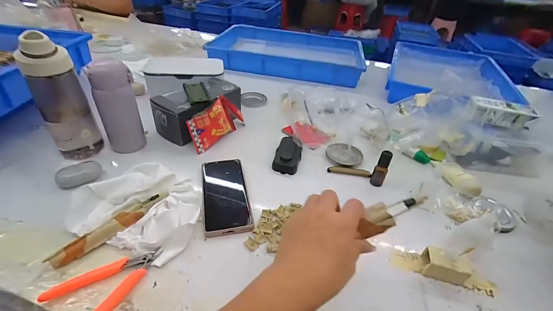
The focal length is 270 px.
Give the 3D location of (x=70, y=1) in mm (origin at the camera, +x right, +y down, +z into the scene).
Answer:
(-1055, -789, 1366)

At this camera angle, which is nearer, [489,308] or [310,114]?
[489,308]

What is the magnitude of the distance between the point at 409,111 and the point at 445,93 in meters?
0.070

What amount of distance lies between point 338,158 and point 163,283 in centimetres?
39.6

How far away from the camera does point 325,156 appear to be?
574 mm

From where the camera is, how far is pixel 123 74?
1.549ft

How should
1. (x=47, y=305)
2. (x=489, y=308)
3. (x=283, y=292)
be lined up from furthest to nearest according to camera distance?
1. (x=489, y=308)
2. (x=47, y=305)
3. (x=283, y=292)

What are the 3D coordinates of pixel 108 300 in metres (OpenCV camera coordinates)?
(-0.198, 0.171, 0.315)

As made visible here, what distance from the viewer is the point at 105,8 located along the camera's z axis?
4.777 feet

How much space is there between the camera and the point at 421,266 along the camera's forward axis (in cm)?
38.3

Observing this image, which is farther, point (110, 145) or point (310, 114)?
point (310, 114)

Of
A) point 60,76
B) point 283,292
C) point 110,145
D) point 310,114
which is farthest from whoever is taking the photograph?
point 310,114

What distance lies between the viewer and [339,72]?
2.845 feet

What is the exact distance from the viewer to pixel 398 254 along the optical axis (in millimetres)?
399

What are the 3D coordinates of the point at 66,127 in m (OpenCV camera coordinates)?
(-0.377, -0.050, 0.479)

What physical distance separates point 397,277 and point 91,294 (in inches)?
15.62

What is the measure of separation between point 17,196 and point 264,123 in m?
0.475

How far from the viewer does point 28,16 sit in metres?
1.037

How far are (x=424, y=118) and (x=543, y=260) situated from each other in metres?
0.290

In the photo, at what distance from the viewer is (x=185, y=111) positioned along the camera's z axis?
54.6cm

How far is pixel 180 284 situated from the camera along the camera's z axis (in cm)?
34.1

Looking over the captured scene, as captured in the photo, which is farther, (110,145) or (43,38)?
(110,145)

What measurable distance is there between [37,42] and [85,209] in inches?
10.14
